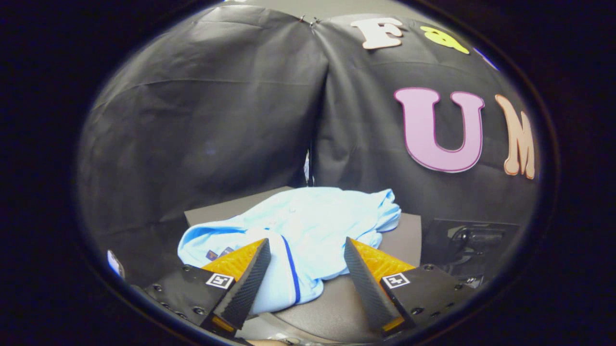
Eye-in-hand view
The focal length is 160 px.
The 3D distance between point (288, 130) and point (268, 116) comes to 86 millimetres.
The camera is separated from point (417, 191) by 398 millimetres.
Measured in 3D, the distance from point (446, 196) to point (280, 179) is 531 millimetres.
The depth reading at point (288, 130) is 462 millimetres.
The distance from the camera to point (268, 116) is 403 millimetres.
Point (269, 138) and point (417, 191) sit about 479 millimetres from each other.
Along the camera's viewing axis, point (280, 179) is 505 millimetres out.
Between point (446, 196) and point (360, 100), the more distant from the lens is point (360, 100).
